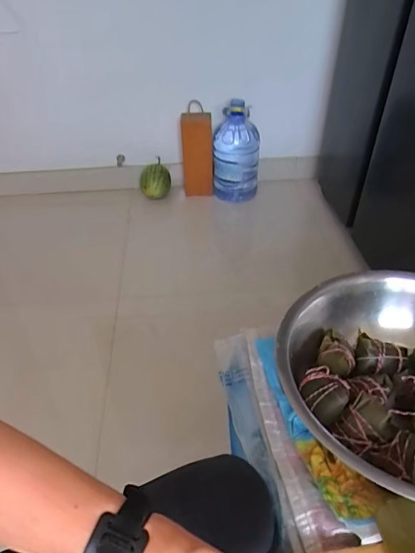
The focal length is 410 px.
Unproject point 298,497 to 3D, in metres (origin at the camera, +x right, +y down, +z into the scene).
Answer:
(0.110, 0.267, 0.490)

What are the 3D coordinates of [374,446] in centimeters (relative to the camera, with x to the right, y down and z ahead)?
(22.1, 22.5, 53.6)

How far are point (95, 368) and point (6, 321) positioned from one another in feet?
1.386

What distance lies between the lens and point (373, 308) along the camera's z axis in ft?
2.280

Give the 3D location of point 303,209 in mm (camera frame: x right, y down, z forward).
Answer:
(434, -302, 1838)

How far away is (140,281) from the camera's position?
74.36 inches

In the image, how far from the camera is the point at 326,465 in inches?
21.12

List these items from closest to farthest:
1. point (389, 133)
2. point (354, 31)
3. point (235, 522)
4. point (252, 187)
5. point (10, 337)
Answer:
1. point (235, 522)
2. point (389, 133)
3. point (354, 31)
4. point (10, 337)
5. point (252, 187)

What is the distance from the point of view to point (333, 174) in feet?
6.274

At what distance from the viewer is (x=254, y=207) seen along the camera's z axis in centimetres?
187.3

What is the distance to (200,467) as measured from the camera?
1.512 feet

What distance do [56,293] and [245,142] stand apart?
1130mm

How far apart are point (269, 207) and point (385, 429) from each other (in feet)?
4.733

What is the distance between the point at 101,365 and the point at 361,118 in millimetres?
1521

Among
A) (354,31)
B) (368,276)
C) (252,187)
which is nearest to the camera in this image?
(368,276)

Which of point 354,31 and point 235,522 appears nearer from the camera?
point 235,522

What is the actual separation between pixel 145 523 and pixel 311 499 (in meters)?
0.288

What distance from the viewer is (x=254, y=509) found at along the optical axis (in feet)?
1.476

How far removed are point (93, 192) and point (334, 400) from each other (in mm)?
1791

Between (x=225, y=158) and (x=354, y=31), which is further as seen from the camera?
(x=225, y=158)

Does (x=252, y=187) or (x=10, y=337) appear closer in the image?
(x=10, y=337)

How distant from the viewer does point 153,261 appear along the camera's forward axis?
192.3 cm

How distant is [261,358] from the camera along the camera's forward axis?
67.9cm
